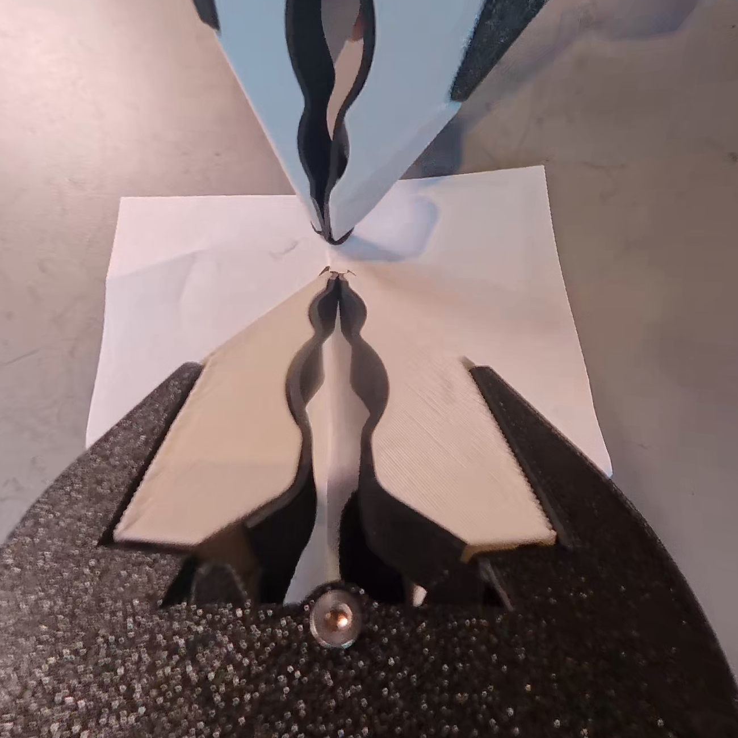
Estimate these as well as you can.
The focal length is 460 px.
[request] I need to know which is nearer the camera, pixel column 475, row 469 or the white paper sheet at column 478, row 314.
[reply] pixel column 475, row 469
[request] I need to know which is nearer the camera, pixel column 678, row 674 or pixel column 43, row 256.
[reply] pixel column 678, row 674
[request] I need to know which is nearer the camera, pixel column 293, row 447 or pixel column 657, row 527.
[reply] pixel column 293, row 447
